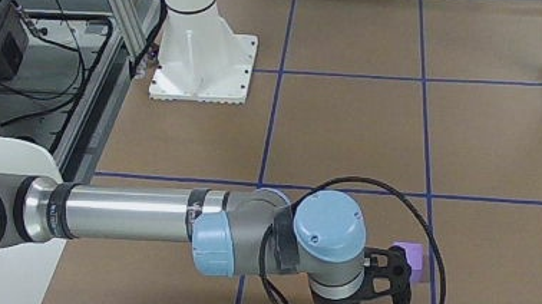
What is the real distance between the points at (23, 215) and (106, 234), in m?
0.107
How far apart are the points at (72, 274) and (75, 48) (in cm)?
183.6
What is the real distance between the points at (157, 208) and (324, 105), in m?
0.769
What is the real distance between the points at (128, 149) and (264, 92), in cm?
38.2
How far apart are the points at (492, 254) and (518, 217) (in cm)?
12.1
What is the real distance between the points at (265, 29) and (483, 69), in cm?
64.7
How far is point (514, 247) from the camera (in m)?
1.152
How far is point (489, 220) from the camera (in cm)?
119.6
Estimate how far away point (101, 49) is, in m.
2.609
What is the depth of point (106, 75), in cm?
256.3
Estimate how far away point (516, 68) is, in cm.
149.0
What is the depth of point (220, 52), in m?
1.398
